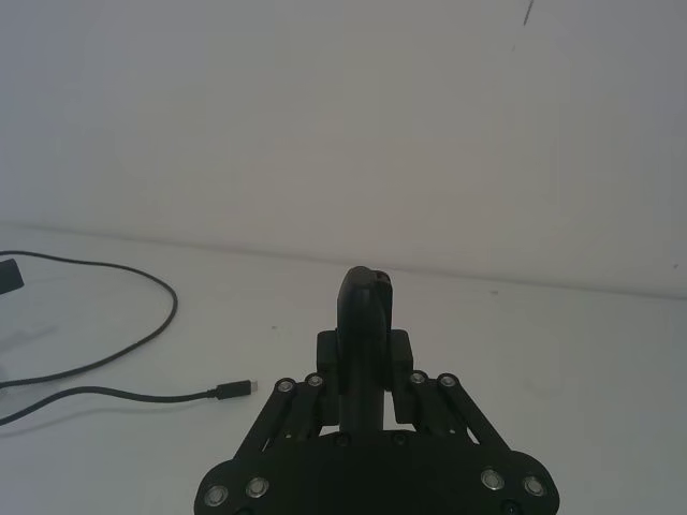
What's the distance to the spot at (x=35, y=124) from the camera position?
The spot at (x=35, y=124) sits about 0.605 meters away.
Is the spot at (x=201, y=313) more distant from the camera than 1 meter? Yes or no?
No.
camera distance: the spot at (x=479, y=381) less than the spot at (x=244, y=191)? Yes or no?
Yes.
Quick one: depth of the spot at (x=479, y=310)?
It's 0.481 meters away.
Estimate the camera's range to the spot at (x=466, y=202).
The depth is 0.547 meters.
How far back from the lens is the spot at (x=599, y=350)?
Depth: 0.435 meters.
